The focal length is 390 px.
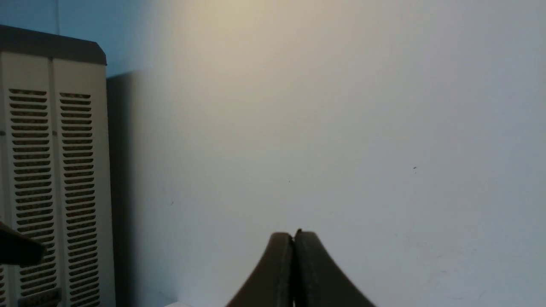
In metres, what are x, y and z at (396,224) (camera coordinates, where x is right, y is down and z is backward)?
(0.159, 0.089, -0.534)

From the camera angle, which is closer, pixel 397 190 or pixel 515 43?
pixel 515 43

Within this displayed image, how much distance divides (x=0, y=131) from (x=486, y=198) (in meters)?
0.71

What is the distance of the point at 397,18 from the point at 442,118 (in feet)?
0.45

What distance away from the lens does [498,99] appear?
440 mm

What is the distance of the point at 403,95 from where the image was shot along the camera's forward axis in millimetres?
499

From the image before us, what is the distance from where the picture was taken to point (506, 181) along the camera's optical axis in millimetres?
453

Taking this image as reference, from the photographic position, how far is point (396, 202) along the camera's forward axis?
1.736 feet

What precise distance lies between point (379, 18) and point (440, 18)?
0.249 ft

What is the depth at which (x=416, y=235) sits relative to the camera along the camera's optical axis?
1.708 feet

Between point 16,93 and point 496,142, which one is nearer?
point 496,142

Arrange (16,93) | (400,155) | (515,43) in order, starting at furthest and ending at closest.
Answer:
(16,93), (400,155), (515,43)

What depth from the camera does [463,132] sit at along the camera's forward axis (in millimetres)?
467

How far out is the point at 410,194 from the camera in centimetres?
51.7

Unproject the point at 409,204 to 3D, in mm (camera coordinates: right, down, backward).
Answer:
(172, 58, -520)

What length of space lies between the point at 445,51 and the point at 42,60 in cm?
63.6

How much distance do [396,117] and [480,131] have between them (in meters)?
0.10

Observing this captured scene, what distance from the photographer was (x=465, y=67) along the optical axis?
17.84 inches

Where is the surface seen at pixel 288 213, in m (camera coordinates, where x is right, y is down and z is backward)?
(0.012, 0.086, -0.629)

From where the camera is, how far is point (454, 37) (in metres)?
0.46

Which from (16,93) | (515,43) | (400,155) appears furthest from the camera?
(16,93)

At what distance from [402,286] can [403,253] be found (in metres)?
0.05

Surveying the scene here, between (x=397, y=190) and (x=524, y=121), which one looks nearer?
(x=524, y=121)
